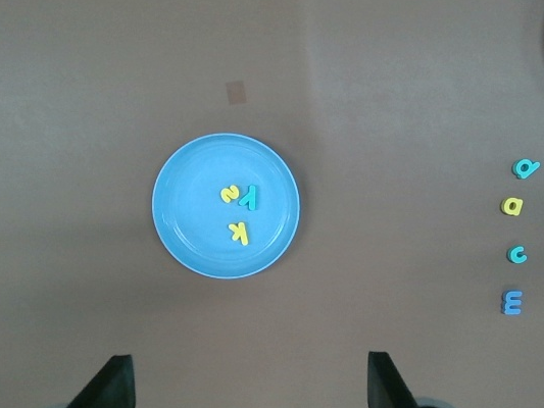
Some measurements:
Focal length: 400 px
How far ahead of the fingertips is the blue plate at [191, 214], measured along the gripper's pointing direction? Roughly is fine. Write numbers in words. Thirty-nine centimetres.
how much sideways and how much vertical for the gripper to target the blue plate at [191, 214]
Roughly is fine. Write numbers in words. Left: eleven centimetres; up: two centimetres.
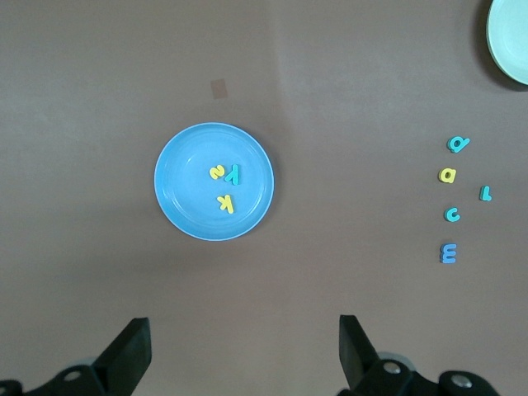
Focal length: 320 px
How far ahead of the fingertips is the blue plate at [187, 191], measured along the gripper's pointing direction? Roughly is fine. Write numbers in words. Thirty-nine centimetres.
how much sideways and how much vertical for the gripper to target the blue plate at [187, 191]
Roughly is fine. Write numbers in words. Left: thirteen centimetres; up: four centimetres.
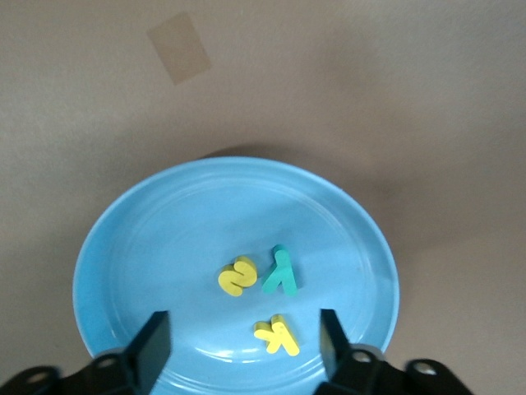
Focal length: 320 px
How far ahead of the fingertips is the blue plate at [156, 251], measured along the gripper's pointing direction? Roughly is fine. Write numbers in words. Four centimetres.
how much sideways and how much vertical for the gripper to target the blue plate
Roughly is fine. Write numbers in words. Left: six centimetres; up: three centimetres.
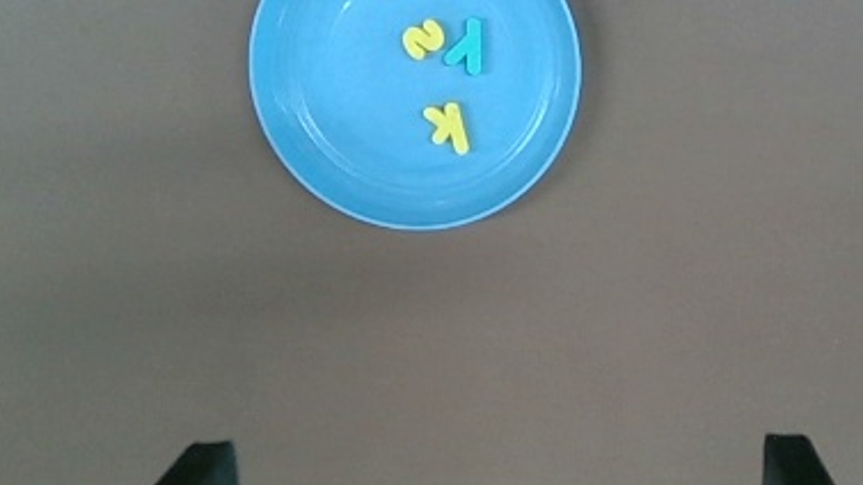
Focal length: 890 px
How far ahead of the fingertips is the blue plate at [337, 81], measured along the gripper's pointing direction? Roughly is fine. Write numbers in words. Thirty-nine centimetres.
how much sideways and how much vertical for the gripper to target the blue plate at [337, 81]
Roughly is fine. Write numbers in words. Left: thirteen centimetres; up: five centimetres.
